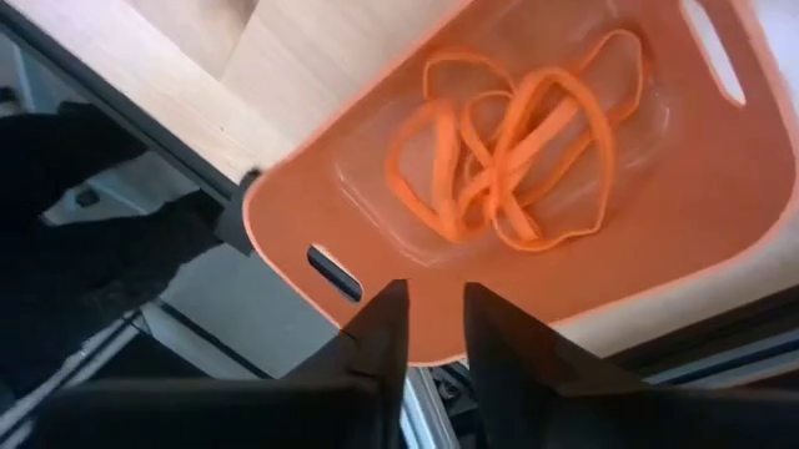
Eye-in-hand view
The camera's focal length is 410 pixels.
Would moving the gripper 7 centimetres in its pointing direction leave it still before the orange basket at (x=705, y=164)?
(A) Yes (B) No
B
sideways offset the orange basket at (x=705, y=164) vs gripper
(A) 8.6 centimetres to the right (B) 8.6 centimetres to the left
A
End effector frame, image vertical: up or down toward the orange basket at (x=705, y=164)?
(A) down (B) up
B
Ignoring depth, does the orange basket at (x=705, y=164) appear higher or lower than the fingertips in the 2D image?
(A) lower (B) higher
B
